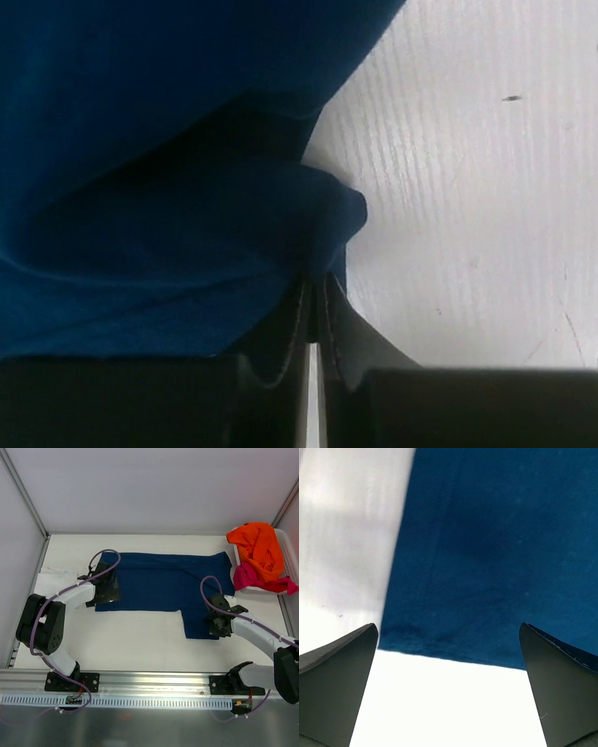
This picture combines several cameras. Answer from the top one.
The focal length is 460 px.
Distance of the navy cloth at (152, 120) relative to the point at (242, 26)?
3 cm
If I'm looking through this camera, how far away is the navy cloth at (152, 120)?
12 cm
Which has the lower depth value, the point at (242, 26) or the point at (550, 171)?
the point at (242, 26)
